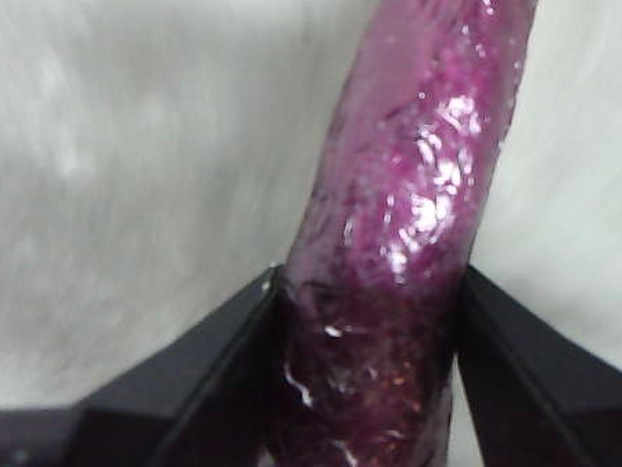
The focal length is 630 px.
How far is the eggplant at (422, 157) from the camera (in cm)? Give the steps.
Real span ≈ 2.9 cm
Opposite edges: (326, 136), (492, 172)
Span in the image = √((492 − 326)² + (172 − 136)²) = 170 px
Depth = focal length × real span / span in the image = 630 × 2.9 / 170 = 10.7 cm
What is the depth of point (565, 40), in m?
0.174
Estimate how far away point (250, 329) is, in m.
0.093
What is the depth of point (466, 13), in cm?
10.7
